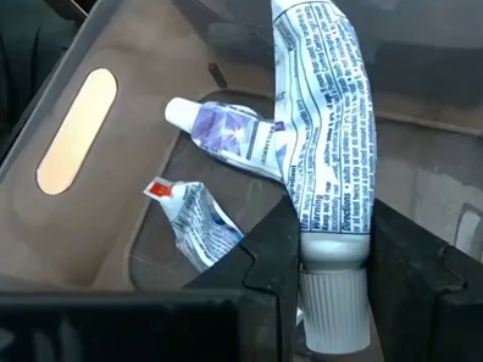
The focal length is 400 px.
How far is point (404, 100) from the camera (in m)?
0.202
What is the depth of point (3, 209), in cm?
14.5
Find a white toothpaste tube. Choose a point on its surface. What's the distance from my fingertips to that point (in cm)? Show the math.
Where the fingertips would meet: pixel (326, 212), depth ≈ 10.9 cm
White toothpaste tube: pixel (326, 123), depth ≈ 9.9 cm
Forward = object depth - fingertip depth = 9.9 - 10.9 = -1.0 cm
Right of the fingertips ≈ -0.1 cm
Down from the fingertips ≈ -2.4 cm
Total distance = sqrt(forward^2 + right^2 + down^2) = sqrt((-1.0)^2 + (-0.1)^2 + (-2.4)^2) = 2.6 cm
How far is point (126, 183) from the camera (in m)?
0.201
